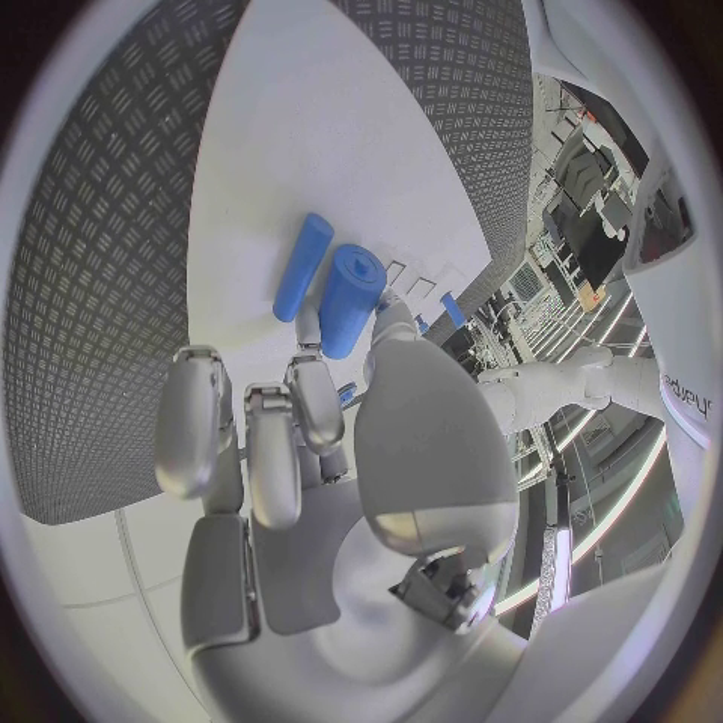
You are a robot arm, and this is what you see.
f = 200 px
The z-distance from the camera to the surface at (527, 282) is one hundred ninety-nine centimetres.
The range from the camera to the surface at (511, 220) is twenty-two centimetres.
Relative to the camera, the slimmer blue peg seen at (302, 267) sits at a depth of nine centimetres.
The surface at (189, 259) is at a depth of six centimetres.
